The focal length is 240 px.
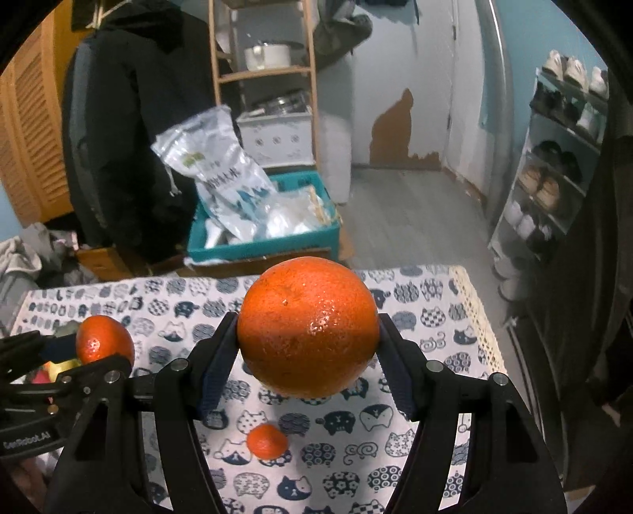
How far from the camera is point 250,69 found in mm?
586

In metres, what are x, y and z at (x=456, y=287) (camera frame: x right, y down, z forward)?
(0.247, 0.052, 0.345)

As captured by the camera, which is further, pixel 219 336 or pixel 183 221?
pixel 183 221

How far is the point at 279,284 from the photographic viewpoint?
3.87 inches

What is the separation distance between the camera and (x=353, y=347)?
0.086 m

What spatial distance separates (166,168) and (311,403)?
54.8cm

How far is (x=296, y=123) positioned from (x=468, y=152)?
1314 millimetres

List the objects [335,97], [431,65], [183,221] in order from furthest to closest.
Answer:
[431,65], [335,97], [183,221]

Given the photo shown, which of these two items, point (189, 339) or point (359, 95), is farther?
point (359, 95)

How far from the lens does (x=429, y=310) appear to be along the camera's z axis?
0.340 m

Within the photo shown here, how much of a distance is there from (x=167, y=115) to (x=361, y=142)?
4.179 feet

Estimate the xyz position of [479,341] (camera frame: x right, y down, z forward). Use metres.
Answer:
(0.254, 0.125, 0.276)

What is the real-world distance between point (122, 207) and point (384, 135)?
1.506m

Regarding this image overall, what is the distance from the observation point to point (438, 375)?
6.7cm

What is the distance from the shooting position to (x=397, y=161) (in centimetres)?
154.2

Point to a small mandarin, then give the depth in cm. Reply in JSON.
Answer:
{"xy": [267, 441], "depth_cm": 20.7}

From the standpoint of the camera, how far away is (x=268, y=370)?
0.285 feet

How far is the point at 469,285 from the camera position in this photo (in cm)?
34.1
